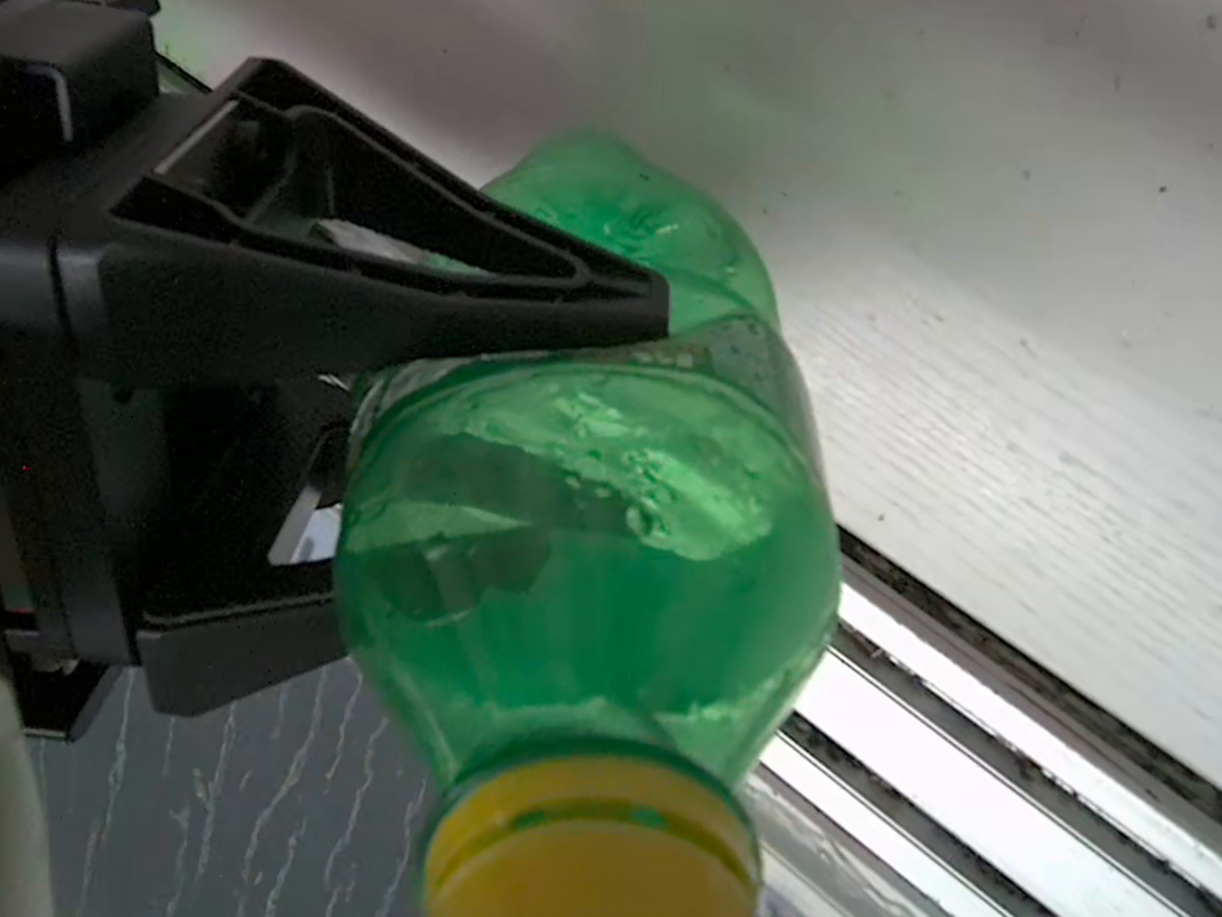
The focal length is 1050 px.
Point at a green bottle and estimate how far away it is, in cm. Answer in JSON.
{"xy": [590, 525], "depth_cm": 12.1}
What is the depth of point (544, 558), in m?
0.118
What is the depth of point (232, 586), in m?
0.160
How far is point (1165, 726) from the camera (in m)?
0.243
